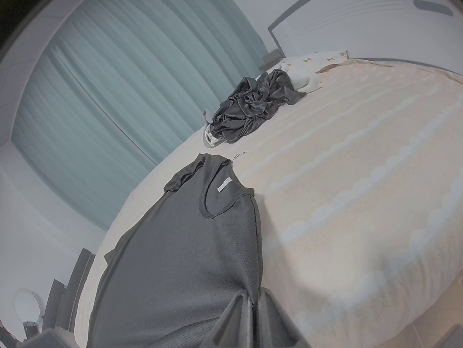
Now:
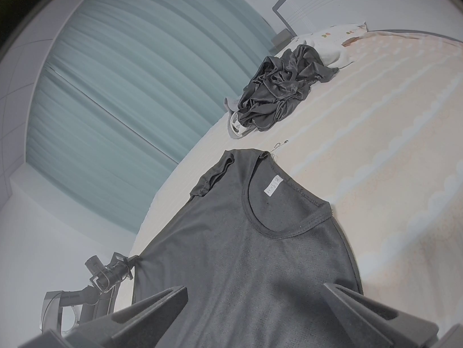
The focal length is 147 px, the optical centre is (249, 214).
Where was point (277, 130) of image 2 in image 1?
[241, 143]
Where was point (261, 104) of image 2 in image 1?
[231, 120]
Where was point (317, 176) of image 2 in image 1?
[255, 178]
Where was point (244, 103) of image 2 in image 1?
[218, 117]
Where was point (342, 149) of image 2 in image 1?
[279, 159]
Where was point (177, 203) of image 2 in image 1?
[149, 200]
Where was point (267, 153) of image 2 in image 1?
[229, 161]
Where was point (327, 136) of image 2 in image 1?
[273, 149]
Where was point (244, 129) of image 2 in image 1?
[216, 140]
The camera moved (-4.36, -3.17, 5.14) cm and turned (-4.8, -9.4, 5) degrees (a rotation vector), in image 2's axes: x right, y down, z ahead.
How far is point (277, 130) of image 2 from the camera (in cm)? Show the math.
Same point in image 1: (241, 143)
Lens distortion: too large to triangulate
Depth by eye ≈ 30.1 cm
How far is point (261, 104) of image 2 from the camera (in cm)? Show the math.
Same point in image 1: (231, 120)
Lens distortion: too large to triangulate
Depth by eye ≈ 32.1 cm
